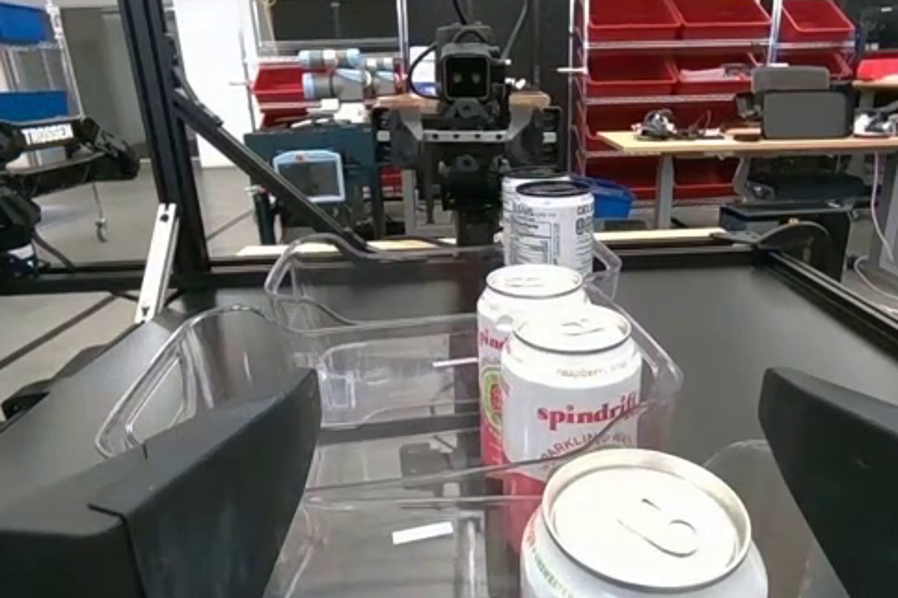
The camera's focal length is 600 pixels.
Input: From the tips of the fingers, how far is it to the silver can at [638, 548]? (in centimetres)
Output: 7.4 centimetres
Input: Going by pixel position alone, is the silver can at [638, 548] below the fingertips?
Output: yes
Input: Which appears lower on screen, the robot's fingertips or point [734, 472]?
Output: point [734, 472]
